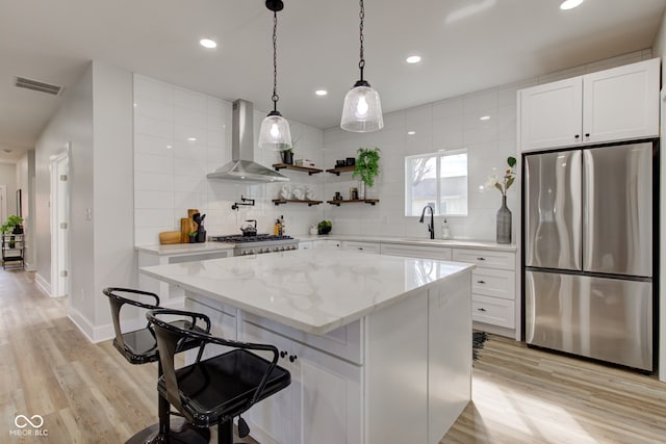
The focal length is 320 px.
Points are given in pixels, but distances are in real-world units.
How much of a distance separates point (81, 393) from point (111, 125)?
7.88 ft

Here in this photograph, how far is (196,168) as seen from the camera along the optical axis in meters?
3.85

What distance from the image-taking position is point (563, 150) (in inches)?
111

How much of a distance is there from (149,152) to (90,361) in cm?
205

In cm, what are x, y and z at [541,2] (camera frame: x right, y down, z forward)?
(144, -152, 224)

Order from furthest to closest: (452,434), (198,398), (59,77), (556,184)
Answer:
(59,77) → (556,184) → (452,434) → (198,398)

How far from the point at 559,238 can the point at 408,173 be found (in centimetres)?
218

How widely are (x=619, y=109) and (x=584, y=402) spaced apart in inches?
86.7

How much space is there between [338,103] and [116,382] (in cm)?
372

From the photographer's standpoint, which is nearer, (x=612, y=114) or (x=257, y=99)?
(x=612, y=114)

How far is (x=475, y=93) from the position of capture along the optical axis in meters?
3.86

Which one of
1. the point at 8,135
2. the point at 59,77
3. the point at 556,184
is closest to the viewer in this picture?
the point at 556,184

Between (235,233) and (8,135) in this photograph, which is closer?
(235,233)

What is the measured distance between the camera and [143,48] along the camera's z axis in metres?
2.83

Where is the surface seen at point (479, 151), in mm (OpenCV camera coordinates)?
(1752, -848, 3873)

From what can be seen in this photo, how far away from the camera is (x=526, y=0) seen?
2.21 metres

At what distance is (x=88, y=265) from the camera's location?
326cm

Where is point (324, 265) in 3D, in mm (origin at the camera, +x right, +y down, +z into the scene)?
(-55, 271, 2004)

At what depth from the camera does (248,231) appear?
162 inches

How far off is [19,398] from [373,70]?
3850 mm

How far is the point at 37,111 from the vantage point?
457cm

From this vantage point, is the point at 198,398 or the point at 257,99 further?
the point at 257,99

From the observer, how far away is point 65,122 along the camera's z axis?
13.3 ft
